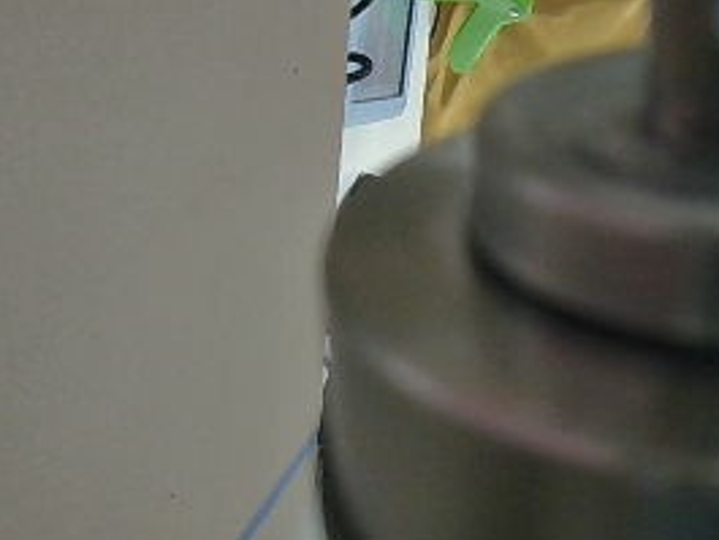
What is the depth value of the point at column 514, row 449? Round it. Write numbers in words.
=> Seventeen centimetres.
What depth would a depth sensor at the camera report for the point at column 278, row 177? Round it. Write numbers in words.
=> Fifty-four centimetres.
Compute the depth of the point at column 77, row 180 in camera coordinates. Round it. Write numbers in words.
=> Thirty-seven centimetres.
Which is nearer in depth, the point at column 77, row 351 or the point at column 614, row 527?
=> The point at column 614, row 527.
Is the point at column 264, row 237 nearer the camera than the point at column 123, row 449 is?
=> Nope.
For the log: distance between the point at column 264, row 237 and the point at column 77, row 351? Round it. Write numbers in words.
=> Sixteen centimetres.
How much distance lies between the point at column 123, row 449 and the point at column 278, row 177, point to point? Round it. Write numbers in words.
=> Fifteen centimetres.
